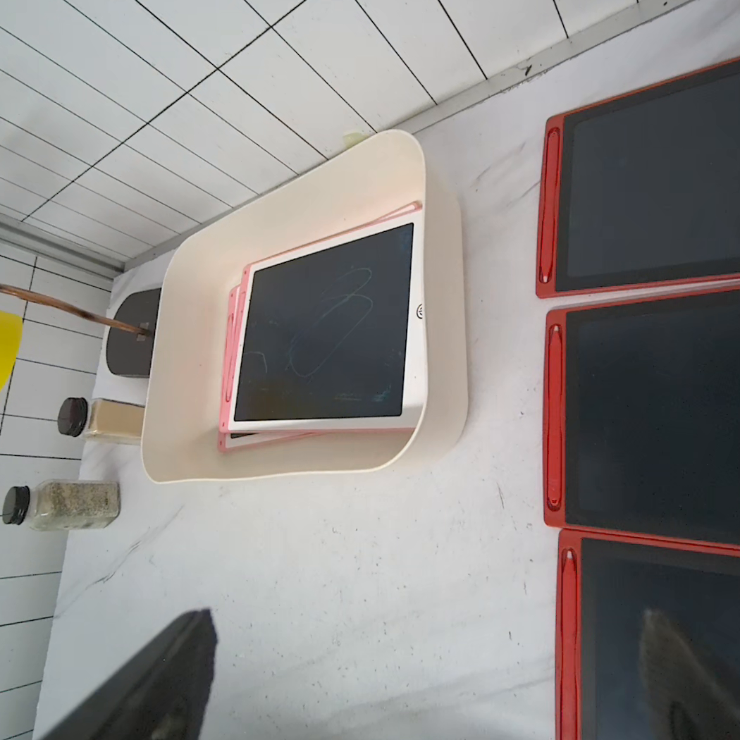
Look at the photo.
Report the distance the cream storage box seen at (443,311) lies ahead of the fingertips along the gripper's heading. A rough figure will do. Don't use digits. twenty-seven centimetres
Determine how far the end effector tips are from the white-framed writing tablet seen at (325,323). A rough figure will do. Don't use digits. forty centimetres
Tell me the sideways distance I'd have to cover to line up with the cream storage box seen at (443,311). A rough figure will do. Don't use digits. one centimetre to the right
